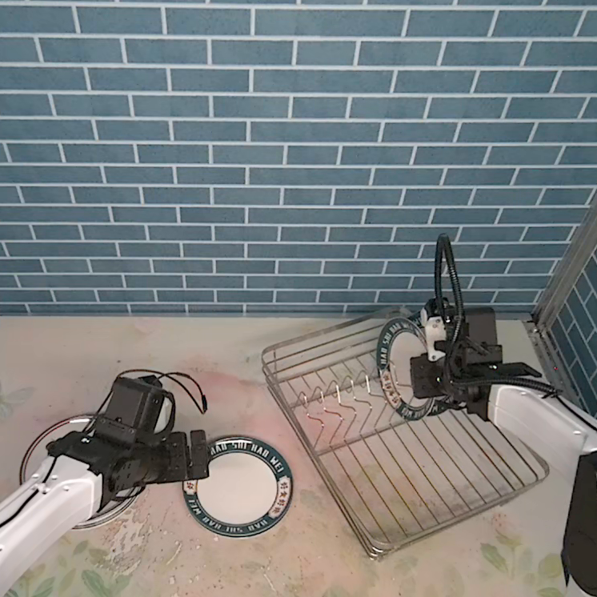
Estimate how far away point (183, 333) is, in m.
1.23
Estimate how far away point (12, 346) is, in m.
1.20
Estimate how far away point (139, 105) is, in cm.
92.3
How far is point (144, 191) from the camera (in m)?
1.04
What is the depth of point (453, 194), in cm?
105.2
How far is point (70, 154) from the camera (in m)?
0.99
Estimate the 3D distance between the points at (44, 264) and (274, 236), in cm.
45.9
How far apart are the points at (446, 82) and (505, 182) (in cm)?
23.0
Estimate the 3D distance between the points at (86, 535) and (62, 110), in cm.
66.9
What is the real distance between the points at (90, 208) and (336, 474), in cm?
64.4
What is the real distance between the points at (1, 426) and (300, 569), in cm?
59.1
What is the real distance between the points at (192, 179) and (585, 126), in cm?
65.0
